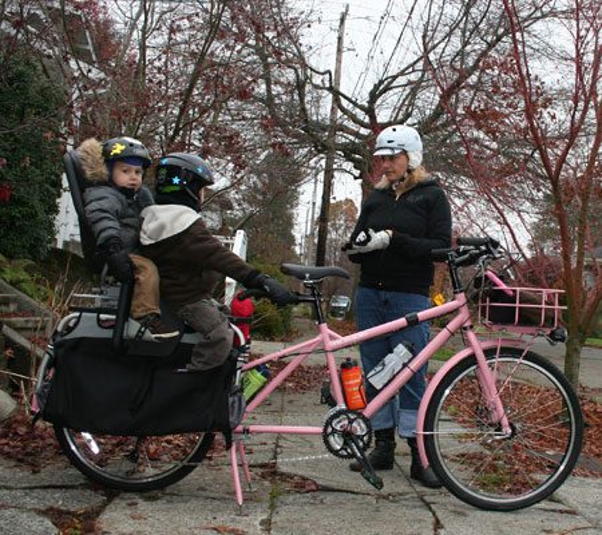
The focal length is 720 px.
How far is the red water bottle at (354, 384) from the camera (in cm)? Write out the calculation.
Opposite edges: (348, 358), (357, 410)
Physical size ≈ 26.4 cm
Apparent size = √((357 - 348)² + (410 - 358)²) = 53 px
Distance from the camera = focal length × physical size / apparent size = 720 × 26.4 / 53 = 358.6 cm
